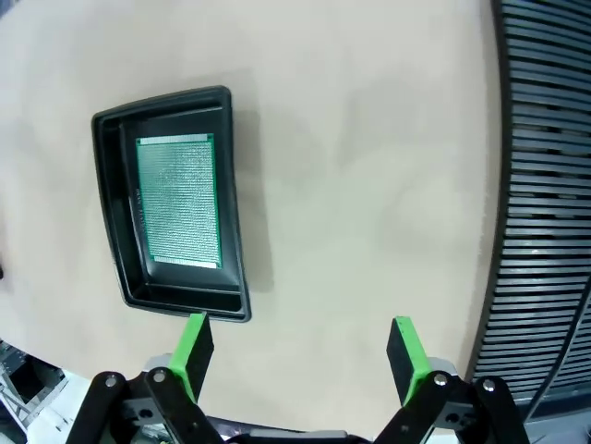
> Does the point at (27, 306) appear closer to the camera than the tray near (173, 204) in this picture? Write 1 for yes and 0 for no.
0
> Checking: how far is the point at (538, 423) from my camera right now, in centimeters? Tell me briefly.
From where the picture was taken, the point at (538, 423) is about 22.2 cm away.
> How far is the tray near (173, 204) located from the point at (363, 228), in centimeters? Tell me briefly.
Between the tray near (173, 204) and the point at (363, 228), the distance is 16.7 cm.
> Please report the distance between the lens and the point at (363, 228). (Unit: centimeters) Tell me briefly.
The point at (363, 228) has a depth from the camera of 25.4 cm.
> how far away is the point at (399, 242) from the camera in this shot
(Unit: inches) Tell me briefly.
The camera is separated from the point at (399, 242) by 9.9 in.
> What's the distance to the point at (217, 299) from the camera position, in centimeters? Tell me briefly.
Relative to the camera, the point at (217, 299) sits at a depth of 29.1 cm.
